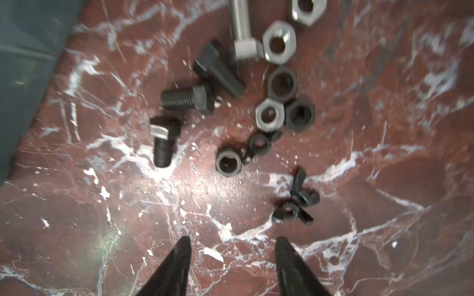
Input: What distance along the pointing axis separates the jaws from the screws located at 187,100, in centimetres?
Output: 6.9cm.
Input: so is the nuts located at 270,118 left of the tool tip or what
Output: No.
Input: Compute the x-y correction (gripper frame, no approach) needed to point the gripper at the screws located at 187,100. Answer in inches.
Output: Left 1.3in and up 2.4in.
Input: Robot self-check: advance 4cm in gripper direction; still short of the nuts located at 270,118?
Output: Yes.
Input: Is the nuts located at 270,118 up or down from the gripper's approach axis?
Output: Up.
